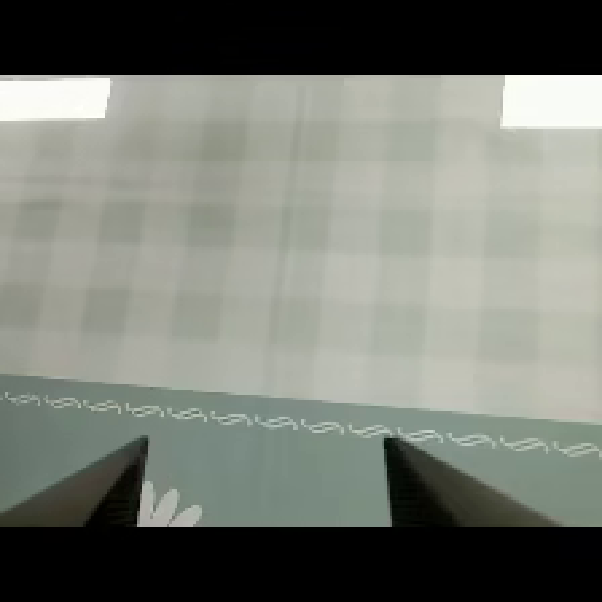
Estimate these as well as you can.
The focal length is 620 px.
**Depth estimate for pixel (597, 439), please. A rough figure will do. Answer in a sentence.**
Relative to the camera, pixel (597, 439) sits at a depth of 17 in.

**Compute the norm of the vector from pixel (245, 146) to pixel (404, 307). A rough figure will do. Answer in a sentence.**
The 3D distance between pixel (245, 146) and pixel (404, 307) comes to 7 in.

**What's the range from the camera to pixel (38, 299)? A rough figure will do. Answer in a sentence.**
Pixel (38, 299) appears at a camera distance of 20 in.

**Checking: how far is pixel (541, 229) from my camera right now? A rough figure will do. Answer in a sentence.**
The distance between the lens and pixel (541, 229) is 18 in.

